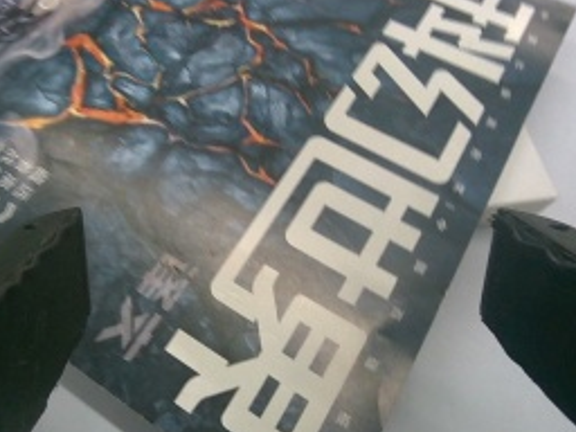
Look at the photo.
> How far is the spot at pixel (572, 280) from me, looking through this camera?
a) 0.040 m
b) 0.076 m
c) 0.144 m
b)
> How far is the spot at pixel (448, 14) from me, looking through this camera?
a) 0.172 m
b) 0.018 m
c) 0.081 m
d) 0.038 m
a)
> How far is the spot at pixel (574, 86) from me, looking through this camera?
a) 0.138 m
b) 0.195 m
b)
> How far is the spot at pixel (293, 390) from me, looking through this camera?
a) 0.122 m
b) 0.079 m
a)
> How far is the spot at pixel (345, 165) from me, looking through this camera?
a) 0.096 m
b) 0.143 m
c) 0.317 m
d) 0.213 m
b)
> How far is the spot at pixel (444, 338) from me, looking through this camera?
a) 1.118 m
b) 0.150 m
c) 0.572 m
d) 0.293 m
b)
